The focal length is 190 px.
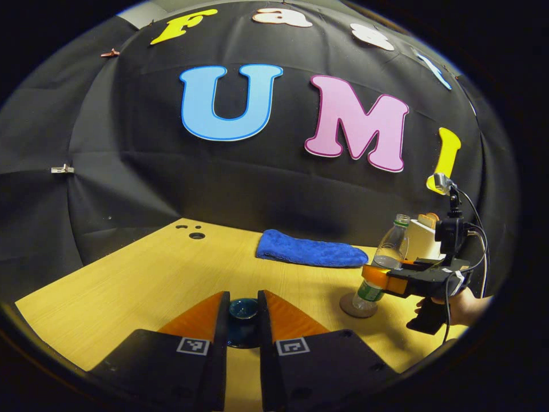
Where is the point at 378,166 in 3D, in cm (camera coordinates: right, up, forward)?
(35.2, 14.5, 51.9)

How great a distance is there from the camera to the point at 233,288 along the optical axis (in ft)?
1.08

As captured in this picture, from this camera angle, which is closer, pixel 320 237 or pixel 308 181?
pixel 308 181

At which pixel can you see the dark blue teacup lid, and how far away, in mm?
(242, 311), 111 mm

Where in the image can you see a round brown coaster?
[349, 308]

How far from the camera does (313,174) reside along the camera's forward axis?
55.1 centimetres

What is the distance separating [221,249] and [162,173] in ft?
1.27

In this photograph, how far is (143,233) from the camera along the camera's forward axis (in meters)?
0.61

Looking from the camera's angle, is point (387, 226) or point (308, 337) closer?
point (308, 337)

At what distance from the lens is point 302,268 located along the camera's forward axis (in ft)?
1.51

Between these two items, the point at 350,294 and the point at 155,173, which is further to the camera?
the point at 155,173

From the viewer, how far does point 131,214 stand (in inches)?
22.35

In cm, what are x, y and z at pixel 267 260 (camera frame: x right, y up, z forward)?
(-1.6, -16.9, 48.2)

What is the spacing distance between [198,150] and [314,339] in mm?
608

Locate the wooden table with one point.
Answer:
(131, 286)

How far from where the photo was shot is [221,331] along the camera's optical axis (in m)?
0.07

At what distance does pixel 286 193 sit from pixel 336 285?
0.34m

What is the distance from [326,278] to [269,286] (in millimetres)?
157

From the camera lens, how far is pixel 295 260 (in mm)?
478

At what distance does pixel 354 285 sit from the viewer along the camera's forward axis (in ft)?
1.27
